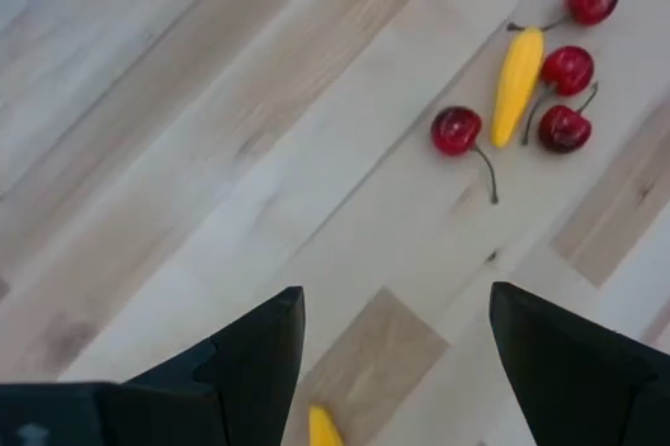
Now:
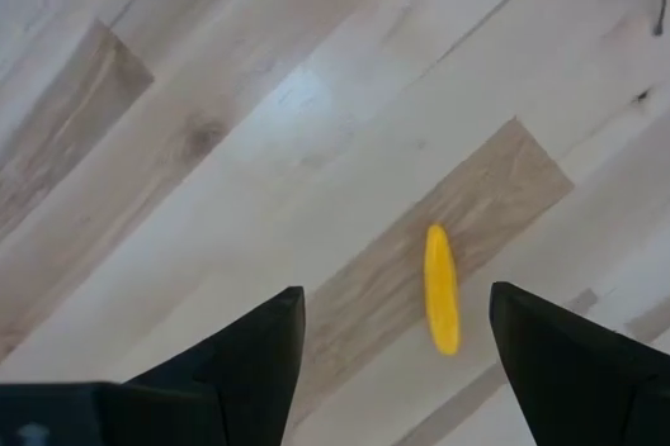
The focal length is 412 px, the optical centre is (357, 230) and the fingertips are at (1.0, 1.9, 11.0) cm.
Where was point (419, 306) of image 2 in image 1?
out of view
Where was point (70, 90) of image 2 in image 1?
out of view
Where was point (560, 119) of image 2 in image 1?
[425, 285]
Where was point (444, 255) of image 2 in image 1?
[329, 437]
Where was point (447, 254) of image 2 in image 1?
[332, 435]
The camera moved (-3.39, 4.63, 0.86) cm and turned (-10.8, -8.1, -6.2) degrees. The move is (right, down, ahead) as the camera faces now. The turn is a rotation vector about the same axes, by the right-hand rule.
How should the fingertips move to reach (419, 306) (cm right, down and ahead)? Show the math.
Match in image 1: out of view, so can't triangulate
Estimated depth ≈ 21.0 cm
Right of the camera = (x - centre x) · depth / focal length = (419 - 357) · 21.0 / 412 = 3.2 cm
Down from the camera = (y - centre y) · depth / focal length = (306 - 230) · 21.0 / 412 = 3.9 cm
Offset = (right, down, depth) - fingertips = (3.2, 3.9, 21.0) - (1.0, 1.9, 11.0) = (2.2, 2.0, 10.0) cm
Between the fingers? no
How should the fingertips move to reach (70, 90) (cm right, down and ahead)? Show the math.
Match in image 1: out of view, so can't triangulate
Estimated depth ≈ 20.1 cm
Right of the camera ≈ -14.2 cm
Down from the camera ≈ -6.9 cm
Offset = (right, down, depth) - fingertips = (-14.2, -6.9, 20.1) - (1.0, 1.9, 11.0) = (-15.2, -8.8, 9.1) cm
Between the fingers? no
